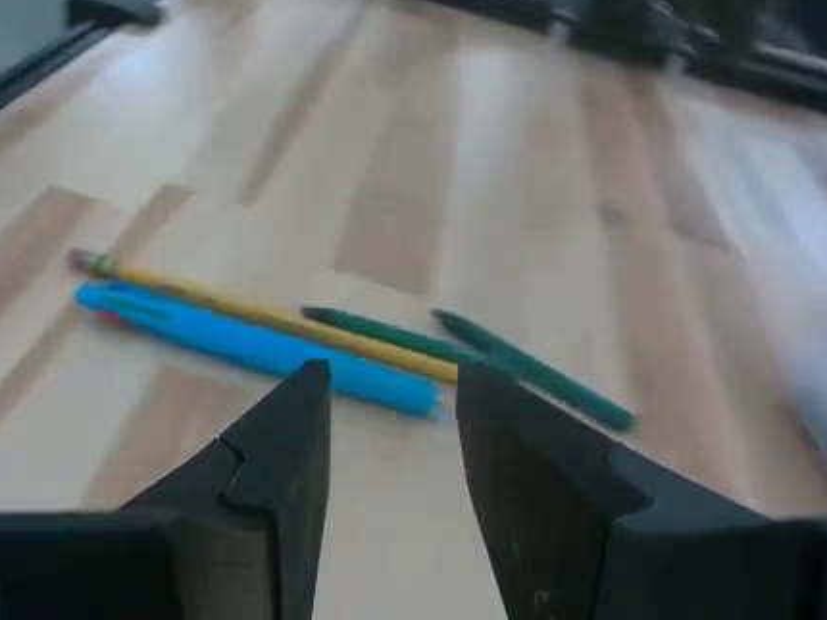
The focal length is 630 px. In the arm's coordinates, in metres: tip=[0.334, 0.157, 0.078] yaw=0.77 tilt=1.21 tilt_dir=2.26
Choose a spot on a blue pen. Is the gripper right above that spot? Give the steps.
Blue pen: at (268, 351)
Going straight down, the gripper lands at: (299, 604)
Gap right in the image ≈ -0.017 m
Gap up in the image ≈ 0.080 m
Image right, in the arm's axes = (cos(yaw), sin(yaw)) = (cos(0.77), sin(0.77)) = (0.718, 0.696)
Image up, in the arm's axes = (-sin(yaw), cos(yaw)) = (-0.696, 0.718)
Move = gap right · image right + gap up · image up = -0.017 · (0.718, 0.696) + 0.080 · (-0.696, 0.718) = (-0.068, 0.046) m
Goal = tip + move = (0.334, 0.157) + (-0.068, 0.046) = (0.266, 0.203) m
Length of the move = √((-0.068)² + 0.046²) = 0.082 m
Lined up (within 0.02 m)? 0.082 ≥ 0.02, so no
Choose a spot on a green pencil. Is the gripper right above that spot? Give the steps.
Green pencil: at (568, 387)
Going straight down, the gripper lands at: (299, 604)
Gap right in the image ≈ 0.103 m
Gap up in the image ≈ 0.087 m
Image right, in the arm's axes = (cos(yaw), sin(yaw)) = (cos(0.77), sin(0.77)) = (0.718, 0.696)
Image up, in the arm's axes = (-sin(yaw), cos(yaw)) = (-0.696, 0.718)
Move = gap right · image right + gap up · image up = 0.103 · (0.718, 0.696) + 0.087 · (-0.696, 0.718) = (0.013, 0.134) m
Goal = tip + move = (0.334, 0.157) + (0.013, 0.134) = (0.347, 0.291) m
Length of the move = √(0.013² + 0.134²) = 0.135 m
Lined up (within 0.02 m)? 0.135 ≥ 0.02, so no
